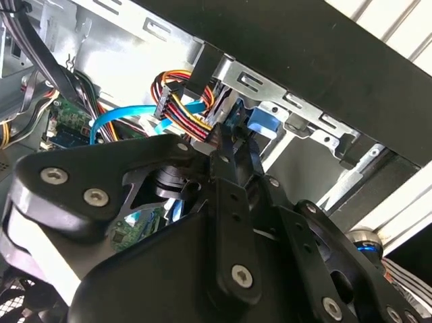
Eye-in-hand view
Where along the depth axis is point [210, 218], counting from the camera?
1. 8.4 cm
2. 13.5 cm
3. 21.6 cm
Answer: 1. 8.4 cm
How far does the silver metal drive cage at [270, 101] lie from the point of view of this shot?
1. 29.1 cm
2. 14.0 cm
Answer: 2. 14.0 cm
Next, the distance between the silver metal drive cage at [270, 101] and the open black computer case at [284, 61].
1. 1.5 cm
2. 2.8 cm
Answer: 2. 2.8 cm
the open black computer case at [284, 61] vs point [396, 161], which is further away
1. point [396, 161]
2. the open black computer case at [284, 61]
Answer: 1. point [396, 161]
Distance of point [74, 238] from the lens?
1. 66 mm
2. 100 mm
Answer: 1. 66 mm
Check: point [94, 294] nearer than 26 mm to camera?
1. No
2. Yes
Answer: 1. No
